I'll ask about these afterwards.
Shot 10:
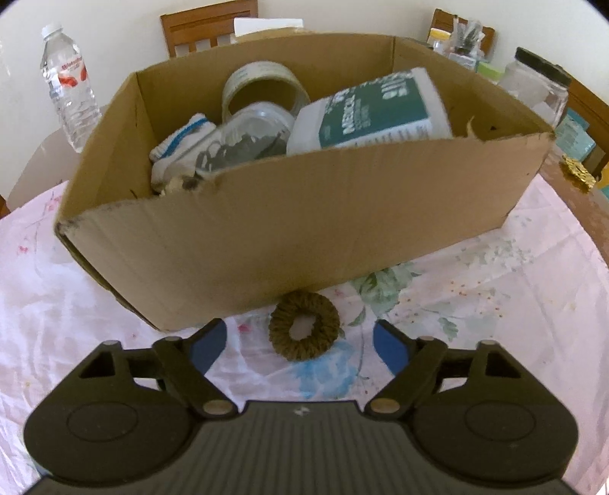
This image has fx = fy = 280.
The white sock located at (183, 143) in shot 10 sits 212 millimetres from the camera.
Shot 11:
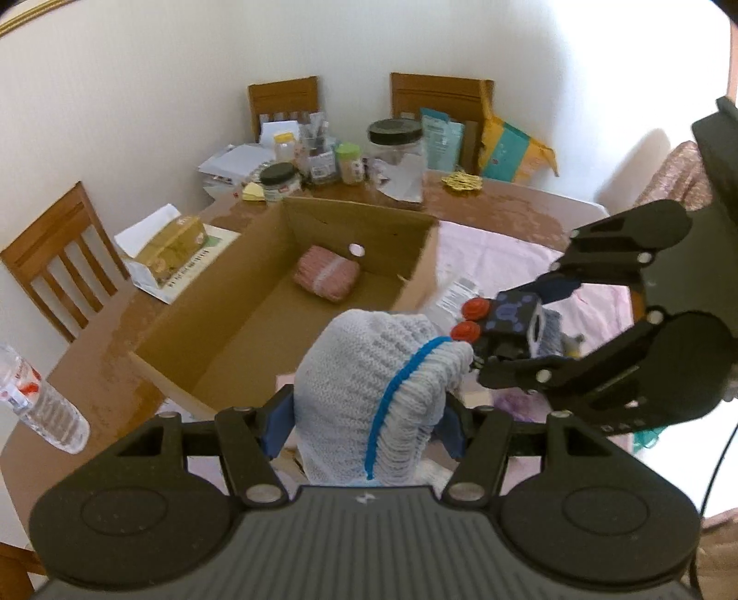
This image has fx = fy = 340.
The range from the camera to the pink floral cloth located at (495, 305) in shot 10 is 167 millimetres.
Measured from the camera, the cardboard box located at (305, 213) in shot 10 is 108 millimetres away.
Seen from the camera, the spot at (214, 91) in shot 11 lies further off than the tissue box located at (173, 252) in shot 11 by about 696 millimetres.
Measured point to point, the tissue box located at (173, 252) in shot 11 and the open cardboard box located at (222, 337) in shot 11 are 201 millimetres apart.
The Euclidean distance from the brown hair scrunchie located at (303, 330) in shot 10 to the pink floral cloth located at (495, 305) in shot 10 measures 138 millimetres.
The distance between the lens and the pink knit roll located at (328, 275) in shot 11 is 431 millimetres.
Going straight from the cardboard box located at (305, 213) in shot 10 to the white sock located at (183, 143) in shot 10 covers 165 millimetres.
